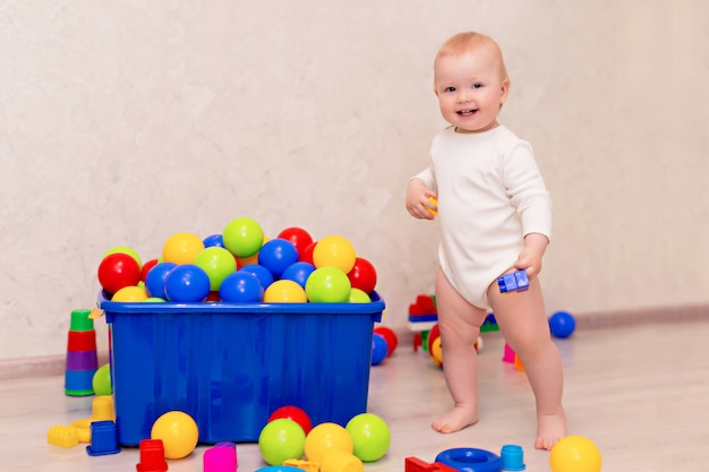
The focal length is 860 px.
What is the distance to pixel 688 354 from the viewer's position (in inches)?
103

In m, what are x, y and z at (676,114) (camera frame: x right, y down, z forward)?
(1.16, -0.44, 3.10)

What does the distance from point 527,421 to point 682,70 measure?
5.73 feet

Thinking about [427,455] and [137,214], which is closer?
[427,455]

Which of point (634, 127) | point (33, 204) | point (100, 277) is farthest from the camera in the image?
point (634, 127)

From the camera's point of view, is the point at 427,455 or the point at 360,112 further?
the point at 360,112

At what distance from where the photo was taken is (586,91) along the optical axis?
9.56ft

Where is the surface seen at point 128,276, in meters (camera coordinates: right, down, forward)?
(-0.49, 0.09, 1.87)

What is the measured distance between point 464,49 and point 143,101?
0.96 metres

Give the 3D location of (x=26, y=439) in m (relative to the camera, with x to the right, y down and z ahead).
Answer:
(-0.66, 0.41, 1.74)

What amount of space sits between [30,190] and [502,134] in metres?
1.22

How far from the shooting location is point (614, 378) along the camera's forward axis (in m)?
2.31

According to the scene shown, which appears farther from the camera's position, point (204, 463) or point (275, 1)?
point (275, 1)

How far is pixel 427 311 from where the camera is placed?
8.38ft

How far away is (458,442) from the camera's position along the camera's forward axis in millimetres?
1765

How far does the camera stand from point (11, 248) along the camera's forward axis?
7.21 ft

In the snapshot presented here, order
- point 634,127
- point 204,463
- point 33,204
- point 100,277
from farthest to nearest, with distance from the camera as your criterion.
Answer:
point 634,127 > point 33,204 > point 100,277 > point 204,463

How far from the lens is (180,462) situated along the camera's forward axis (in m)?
1.61

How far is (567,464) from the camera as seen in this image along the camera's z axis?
5.01ft

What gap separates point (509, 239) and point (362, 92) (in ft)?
3.14

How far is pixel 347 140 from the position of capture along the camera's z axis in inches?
101

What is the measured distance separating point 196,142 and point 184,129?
0.16ft

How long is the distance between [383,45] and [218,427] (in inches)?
52.9
